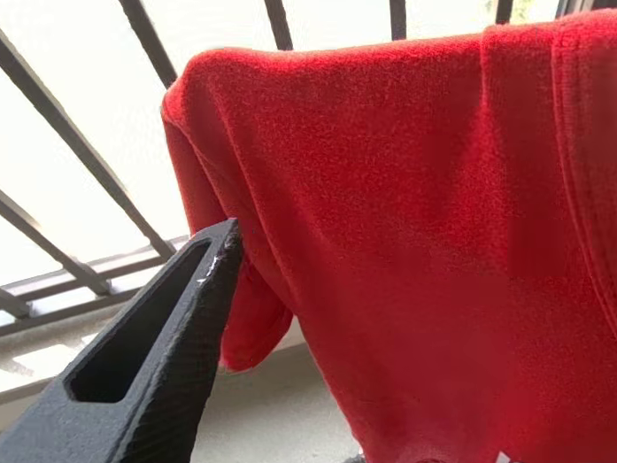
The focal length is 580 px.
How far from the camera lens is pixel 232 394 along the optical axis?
1261mm

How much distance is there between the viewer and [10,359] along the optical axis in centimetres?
107.4

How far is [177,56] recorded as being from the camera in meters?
0.71

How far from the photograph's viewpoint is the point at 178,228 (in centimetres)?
98.5

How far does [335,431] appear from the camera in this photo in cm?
117.6

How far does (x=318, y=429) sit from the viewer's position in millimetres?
1185
